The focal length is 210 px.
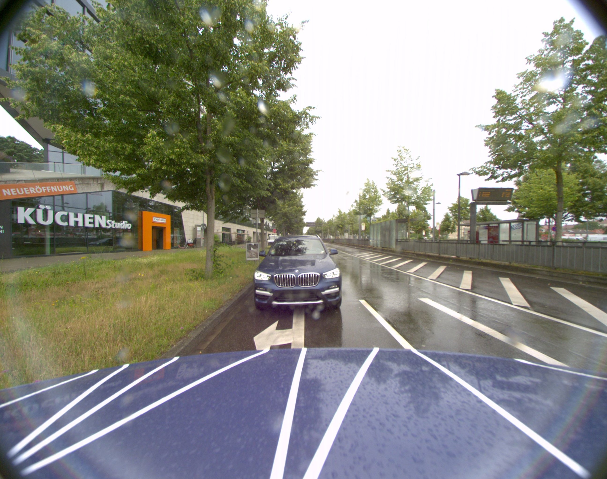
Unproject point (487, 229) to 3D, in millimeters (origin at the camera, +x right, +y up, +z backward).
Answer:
(20119, 1406, -23468)

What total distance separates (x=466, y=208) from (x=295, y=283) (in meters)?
30.5

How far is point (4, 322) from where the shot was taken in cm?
357

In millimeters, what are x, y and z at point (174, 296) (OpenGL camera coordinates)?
(-3106, -1294, -5088)

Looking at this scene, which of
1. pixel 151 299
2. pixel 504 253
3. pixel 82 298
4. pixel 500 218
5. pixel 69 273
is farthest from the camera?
pixel 500 218

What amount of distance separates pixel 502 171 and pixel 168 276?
13897 mm

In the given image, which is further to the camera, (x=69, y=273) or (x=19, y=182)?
(x=19, y=182)

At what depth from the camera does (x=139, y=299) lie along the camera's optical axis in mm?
4907

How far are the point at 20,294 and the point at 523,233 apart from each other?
3091 centimetres

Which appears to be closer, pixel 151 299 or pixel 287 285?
pixel 287 285

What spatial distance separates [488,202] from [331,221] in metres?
46.9

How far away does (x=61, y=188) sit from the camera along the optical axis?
14.4 m

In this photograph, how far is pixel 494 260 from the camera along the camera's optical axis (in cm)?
902

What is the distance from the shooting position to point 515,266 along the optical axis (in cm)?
809

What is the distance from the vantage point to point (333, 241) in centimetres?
5444

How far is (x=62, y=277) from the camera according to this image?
7379 millimetres

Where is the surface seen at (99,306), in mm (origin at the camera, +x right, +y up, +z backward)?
(-4196, -1330, -4355)

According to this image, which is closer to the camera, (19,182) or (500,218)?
(19,182)

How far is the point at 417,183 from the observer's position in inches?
637

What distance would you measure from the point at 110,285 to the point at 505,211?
42738 mm

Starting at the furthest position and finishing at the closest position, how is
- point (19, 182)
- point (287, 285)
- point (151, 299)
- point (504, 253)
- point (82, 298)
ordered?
point (19, 182) > point (504, 253) > point (82, 298) > point (151, 299) > point (287, 285)

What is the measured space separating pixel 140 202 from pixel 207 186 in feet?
129

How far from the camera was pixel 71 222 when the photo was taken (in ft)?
48.9
